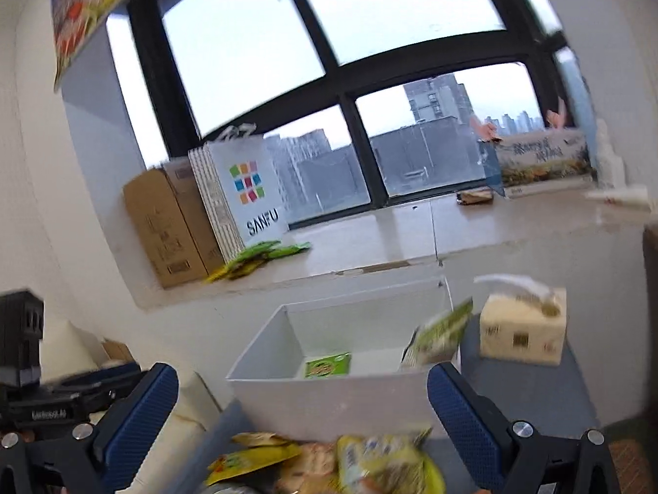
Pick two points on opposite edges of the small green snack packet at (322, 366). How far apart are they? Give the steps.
Physical size ≈ 8.3 cm
Edges: (303, 369), (350, 362)
Size in the image = √((350 - 303)² + (369 - 362)²) = 48 px
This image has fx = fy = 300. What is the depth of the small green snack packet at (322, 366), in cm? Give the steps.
Depth = focal length · physical size / size in the image = 300 · 8.3 / 48 = 51.9 cm
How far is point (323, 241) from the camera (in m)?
0.85
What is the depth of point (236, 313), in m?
0.73
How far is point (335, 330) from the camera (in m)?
0.52
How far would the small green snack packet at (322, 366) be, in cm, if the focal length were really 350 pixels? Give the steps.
Depth = focal length · physical size / size in the image = 350 · 8.3 / 48 = 60.5 cm
